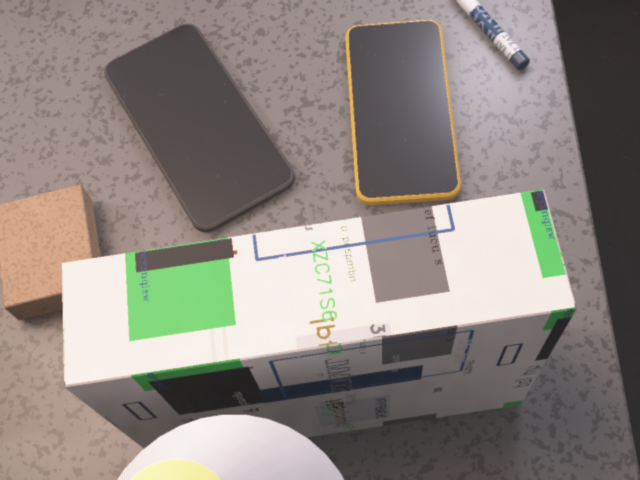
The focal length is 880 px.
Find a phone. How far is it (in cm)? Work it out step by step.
Position in the image: (401, 113)
Opposite edges: (351, 116), (451, 108)
Size in the image = sqrt((451 - 351)^2 + (116 - 108)^2) = 100 px
Real size: about 6.9 cm
Depth = focal length * real size / size in the image = 880 * 6.9 / 100 = 60.7 cm
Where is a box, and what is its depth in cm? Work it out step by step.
Position in the image: (43, 247)
Opposite edges: (39, 195), (56, 310)
Size in the image = sqrt((56 - 39)^2 + (310 - 195)^2) = 116 px
Real size: about 7.7 cm
Depth = focal length * real size / size in the image = 880 * 7.7 / 116 = 58.4 cm
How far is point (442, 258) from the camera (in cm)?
38.3
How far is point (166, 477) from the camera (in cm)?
21.4
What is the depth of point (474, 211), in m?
0.39
